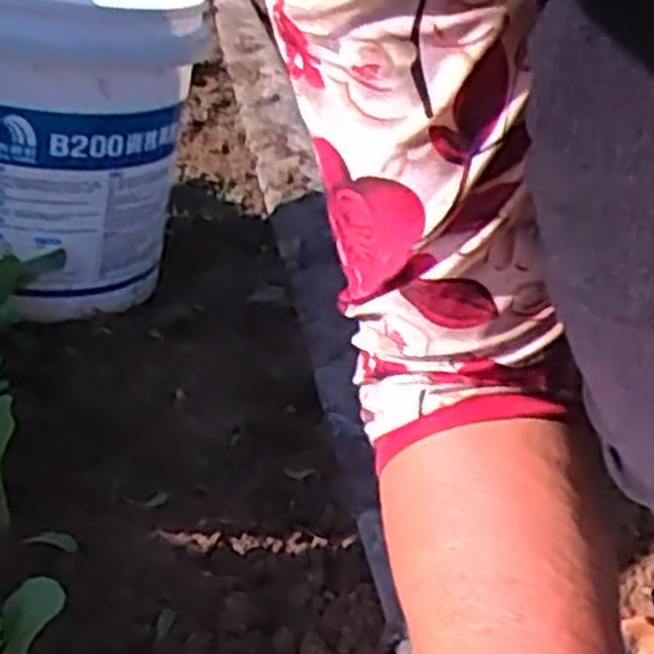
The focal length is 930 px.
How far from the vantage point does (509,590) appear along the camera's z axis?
0.259 m

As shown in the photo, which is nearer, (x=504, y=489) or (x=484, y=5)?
(x=484, y=5)

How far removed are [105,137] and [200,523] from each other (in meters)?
0.326

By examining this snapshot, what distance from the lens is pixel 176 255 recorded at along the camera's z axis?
92.2cm

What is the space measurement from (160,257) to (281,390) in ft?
0.746

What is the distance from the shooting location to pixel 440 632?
0.854 ft

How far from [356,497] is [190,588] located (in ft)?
0.431

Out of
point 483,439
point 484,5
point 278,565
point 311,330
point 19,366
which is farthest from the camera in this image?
point 311,330

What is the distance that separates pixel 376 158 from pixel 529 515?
115mm

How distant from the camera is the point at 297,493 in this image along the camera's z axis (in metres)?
0.648

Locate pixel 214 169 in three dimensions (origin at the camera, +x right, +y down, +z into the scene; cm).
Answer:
(-14.5, -20.2, 120.6)

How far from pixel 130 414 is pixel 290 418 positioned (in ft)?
0.398

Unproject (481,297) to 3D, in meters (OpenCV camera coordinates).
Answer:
(0.048, -0.009, 0.294)

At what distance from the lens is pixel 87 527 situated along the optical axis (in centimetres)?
56.3

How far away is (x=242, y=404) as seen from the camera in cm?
71.2

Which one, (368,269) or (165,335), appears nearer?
(368,269)

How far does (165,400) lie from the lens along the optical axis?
0.700 m

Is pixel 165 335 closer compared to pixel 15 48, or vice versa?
pixel 15 48

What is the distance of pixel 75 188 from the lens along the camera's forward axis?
2.486ft

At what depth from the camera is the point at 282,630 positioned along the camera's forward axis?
1.609 feet

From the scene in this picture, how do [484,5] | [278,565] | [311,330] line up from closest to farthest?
[484,5] → [278,565] → [311,330]

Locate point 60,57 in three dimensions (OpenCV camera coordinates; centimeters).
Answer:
(-19.9, -20.1, 69.9)

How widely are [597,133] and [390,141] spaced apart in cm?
11.9
